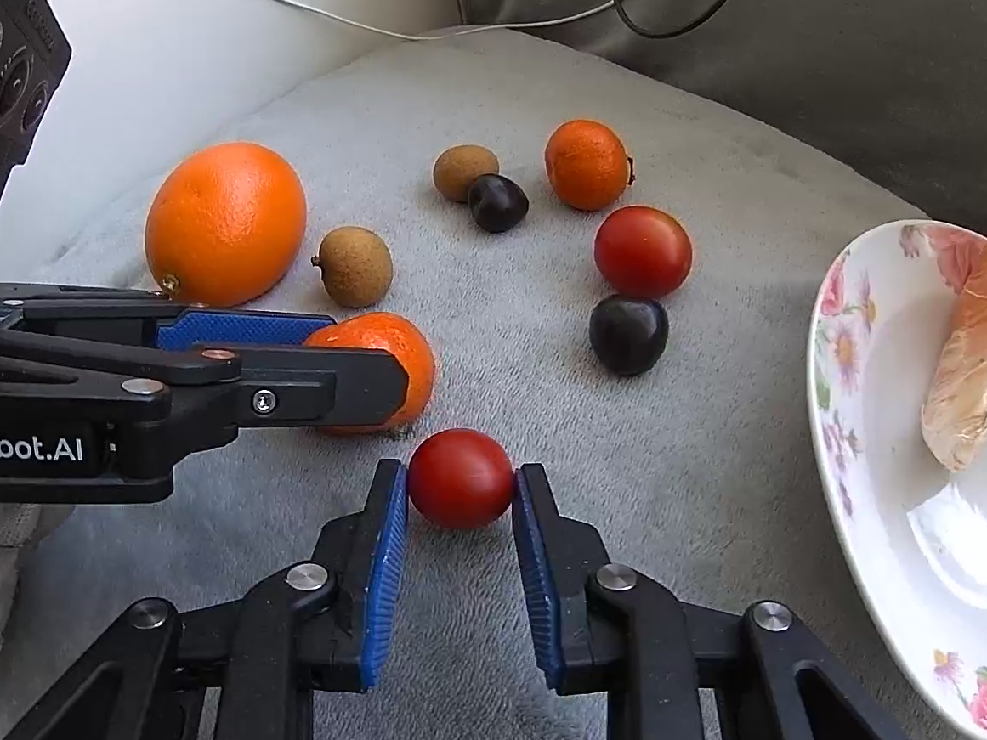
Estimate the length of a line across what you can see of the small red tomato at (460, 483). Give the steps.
Actual size: about 2.3 cm
Edge pixels: (460, 428), (460, 529)
Size in pixels = 529 - 428 = 101 px
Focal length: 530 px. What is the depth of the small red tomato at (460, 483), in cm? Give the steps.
Depth = focal length * actual size / size in pixels = 530 * 2.3 / 101 = 12.1 cm
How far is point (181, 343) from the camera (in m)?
0.143
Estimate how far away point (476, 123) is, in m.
0.259
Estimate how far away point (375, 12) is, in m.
0.349
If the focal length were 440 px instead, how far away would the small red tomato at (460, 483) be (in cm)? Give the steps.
Depth = focal length * actual size / size in pixels = 440 * 2.3 / 101 = 10.0 cm
